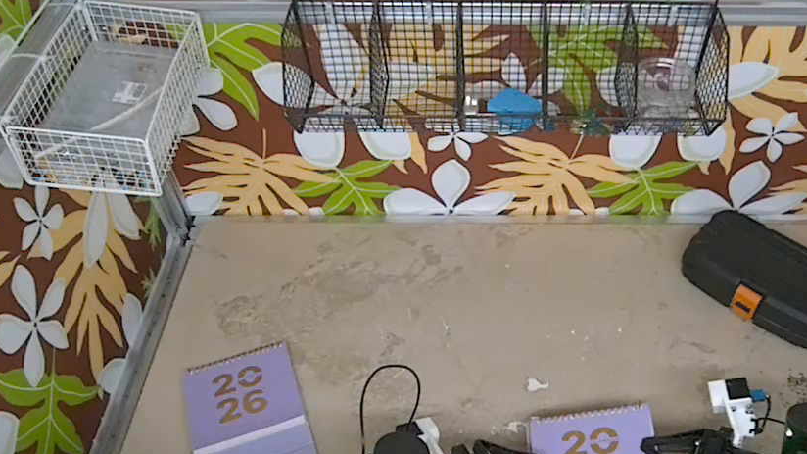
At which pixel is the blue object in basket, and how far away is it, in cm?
(517, 112), 95.6 cm
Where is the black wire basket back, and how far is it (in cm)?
(379, 53), 98.8 cm
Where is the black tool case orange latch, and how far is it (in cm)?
(796, 293), 106.1 cm
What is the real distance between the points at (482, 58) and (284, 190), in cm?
44.6
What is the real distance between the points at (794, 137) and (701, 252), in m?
0.241
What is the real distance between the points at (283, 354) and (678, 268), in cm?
63.3
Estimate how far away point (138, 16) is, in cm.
92.9
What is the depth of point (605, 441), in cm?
88.0
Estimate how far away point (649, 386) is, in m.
1.029
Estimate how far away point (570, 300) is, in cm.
112.6
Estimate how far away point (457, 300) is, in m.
1.132
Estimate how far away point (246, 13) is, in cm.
95.1
